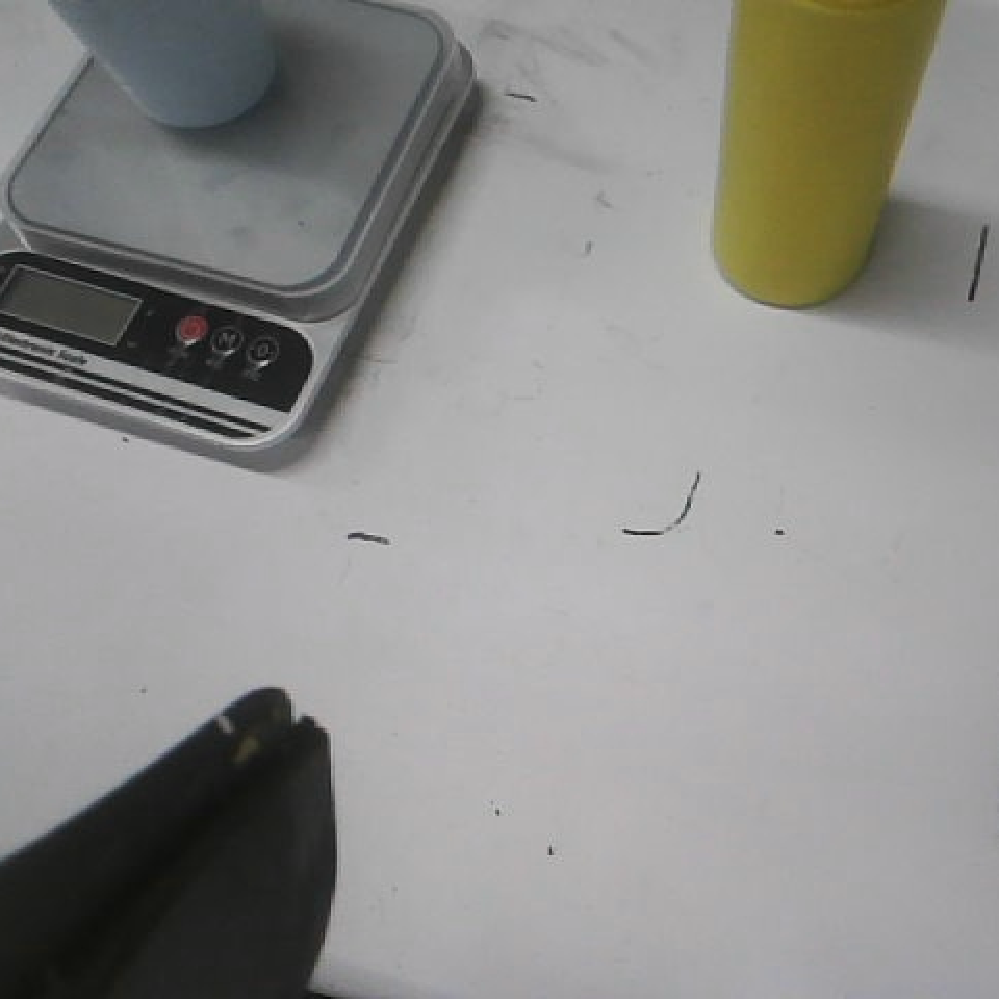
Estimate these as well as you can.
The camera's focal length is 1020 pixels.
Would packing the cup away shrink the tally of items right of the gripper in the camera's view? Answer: Yes
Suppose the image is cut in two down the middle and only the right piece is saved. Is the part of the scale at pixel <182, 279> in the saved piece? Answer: No
